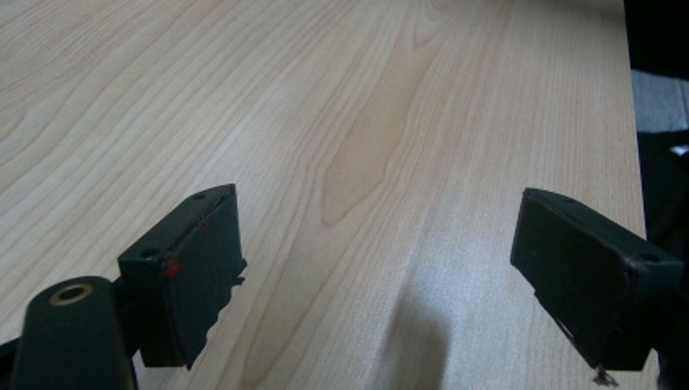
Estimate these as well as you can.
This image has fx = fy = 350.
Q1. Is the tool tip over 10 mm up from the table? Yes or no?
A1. Yes.

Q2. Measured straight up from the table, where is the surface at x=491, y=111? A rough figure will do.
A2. It's 0 mm up.

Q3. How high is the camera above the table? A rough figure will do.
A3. It's 118 mm up.

